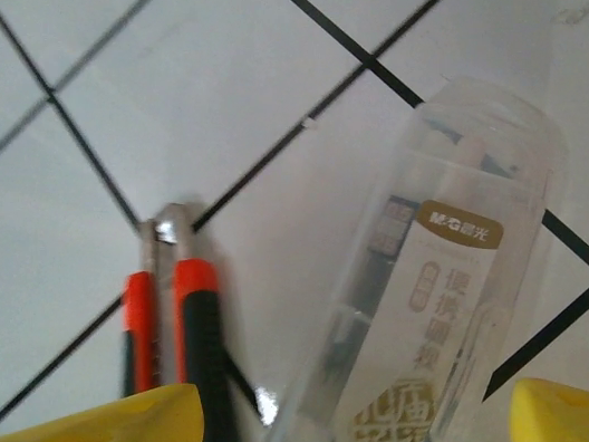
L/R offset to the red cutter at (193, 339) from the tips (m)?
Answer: Left 0.046 meters
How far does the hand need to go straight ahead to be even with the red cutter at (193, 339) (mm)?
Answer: 35 millimeters
